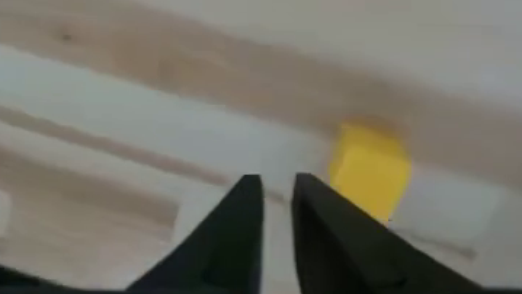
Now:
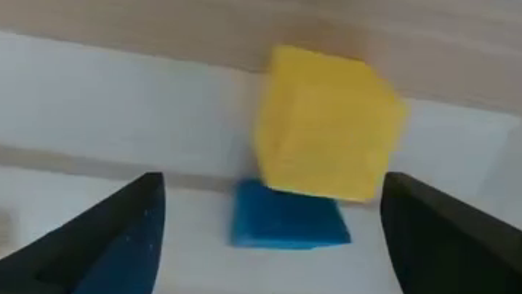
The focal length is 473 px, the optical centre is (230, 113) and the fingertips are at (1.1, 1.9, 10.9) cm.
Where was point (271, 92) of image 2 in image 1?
[335, 152]
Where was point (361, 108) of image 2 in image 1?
[383, 163]
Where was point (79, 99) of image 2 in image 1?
[231, 141]
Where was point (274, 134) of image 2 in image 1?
[332, 175]
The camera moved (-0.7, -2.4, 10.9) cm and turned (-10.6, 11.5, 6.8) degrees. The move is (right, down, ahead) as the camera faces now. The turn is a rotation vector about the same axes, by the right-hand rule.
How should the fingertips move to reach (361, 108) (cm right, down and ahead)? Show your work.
In image 1: (383, 163)
Lens distortion: small
Corrected for the turn = (383, 163) rotated by (10.6, -11.5, -6.8) degrees = (283, 63)
Disparity in x = 283 - 361 = -78 px
Pixels from centre = 283 - 230 = 53 px
Depth = (focal length · move right - pixels from centre · move ahead) / disparity = (473 · (-0.7) - 53 · 10.9) / (-78) = (-331.1 - 577.7) / (-78) = -908.8 / (-78) = 11.7 cm
Right of the camera = (x - centre x) · depth / focal length = (361 - 230) · 11.7 / 473 = 3.2 cm
Down from the camera = (y - centre y) · depth / focal length = (108 - 113) · 11.7 / 473 = -0.1 cm
From the fingertips = (right, down, depth) - fingertips = (3.2, -0.1, 11.7) - (1.1, 1.9, 10.9) = (2.1, -2.0, 0.8) cm
Between the fingers? maybe
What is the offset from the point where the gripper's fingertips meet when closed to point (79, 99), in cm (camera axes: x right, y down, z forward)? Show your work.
In image 1: (231, 141)
Lens distortion: small
Corrected for the turn = (231, 141) rotated by (10.6, -11.5, -6.8) degrees = (133, 58)
Disparity in x = 133 - 79 = 54 px
Pixels from centre = 133 - 230 = -97 px
Depth = (focal length · move right - pixels from centre · move ahead) / disparity = (473 · (-0.7) - (-97) · 10.9) / 54 = (-331.1 - (-1057.3)) / 54 = 726.2 / 54 = 13.4 cm
Right of the camera = (x - centre x) · depth / focal length = (79 - 230) · 13.4 / 473 = -4.3 cm
Down from the camera = (y - centre y) · depth / focal length = (99 - 113) · 13.4 / 473 = -0.4 cm
From the fingertips = (right, down, depth) - fingertips = (-4.3, -0.4, 13.4) - (1.1, 1.9, 10.9) = (-5.4, -2.3, 2.5) cm
Between the fingers? no
